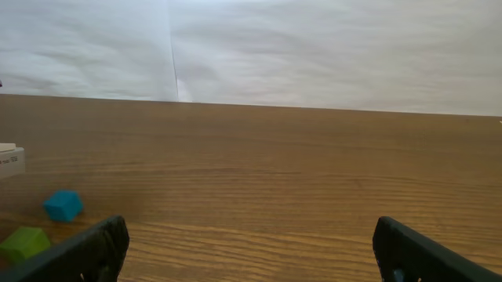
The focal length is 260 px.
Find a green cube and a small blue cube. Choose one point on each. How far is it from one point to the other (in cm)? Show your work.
Green cube: pixel (27, 242), depth ≈ 25.9 cm
Small blue cube: pixel (63, 206), depth ≈ 30.7 cm
Offset in the image plane ≈ 2.5 cm
Depth offset = 30.7 − 25.9 = 4.8 cm
Straight-line distance = √(offset in the image plane² + depth offset²) = √(2.5² + 4.8²) = 5.4 cm
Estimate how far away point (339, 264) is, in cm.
27.3
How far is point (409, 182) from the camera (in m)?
0.393
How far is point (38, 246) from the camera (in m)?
0.269
